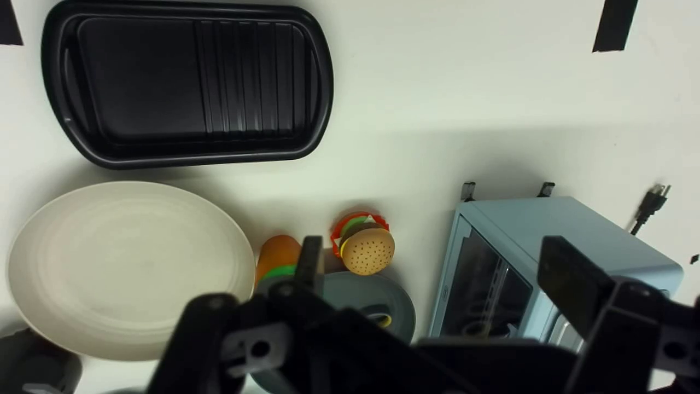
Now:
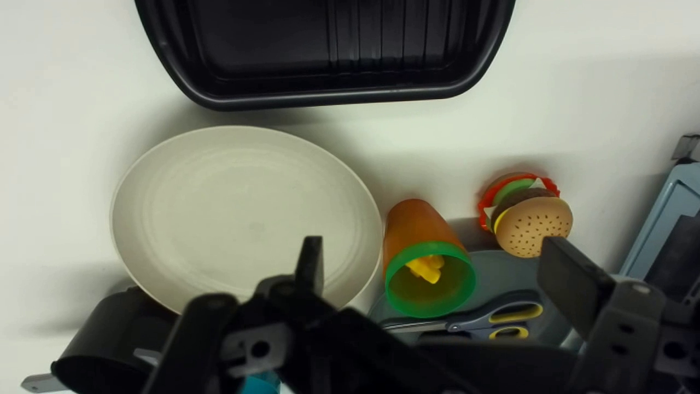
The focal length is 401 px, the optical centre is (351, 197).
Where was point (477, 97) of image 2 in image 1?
[320, 157]
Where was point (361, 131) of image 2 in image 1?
[235, 183]
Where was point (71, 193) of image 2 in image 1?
out of view
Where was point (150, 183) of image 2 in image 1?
[47, 230]
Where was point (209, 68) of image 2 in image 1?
[106, 136]
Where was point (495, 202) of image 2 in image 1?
[341, 234]
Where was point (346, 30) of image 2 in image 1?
[218, 111]
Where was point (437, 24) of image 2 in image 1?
[285, 108]
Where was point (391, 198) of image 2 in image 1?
[263, 235]
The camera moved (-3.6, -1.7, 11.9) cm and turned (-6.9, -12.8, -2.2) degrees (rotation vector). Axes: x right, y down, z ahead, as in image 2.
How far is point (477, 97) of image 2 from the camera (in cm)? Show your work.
In image 1: (320, 157)
Lens distortion: small
Without the rotation = (320, 157) rotated by (6.9, 12.8, 2.2) degrees = (413, 107)
Parallax in x = 413 − 477 = -64 px
Pixels from centre = 413 − 351 = 62 px
Depth = (focal length × move right − pixels from centre × move ahead) ÷ parallax = (401 × (-3.6) − 62 × 11.9) ÷ (-64) = (-1443.6 − 737.8) ÷ (-64) = -2181.4 ÷ (-64) = 34.1 cm
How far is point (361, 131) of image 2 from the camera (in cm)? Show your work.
In image 1: (235, 183)
Lens distortion: small
Without the rotation = (235, 183) rotated by (6.9, 12.8, 2.2) degrees = (328, 133)
Parallax in x = 328 − 361 = -33 px
Pixels from centre = 328 − 351 = -23 px
Depth = (focal length × move right − pixels from centre × move ahead) ÷ parallax = (401 × (-3.6) − (-23) × 11.9) ÷ (-33) = (-1443.6 − (-273.7)) ÷ (-33) = -1169.9 ÷ (-33) = 35.5 cm
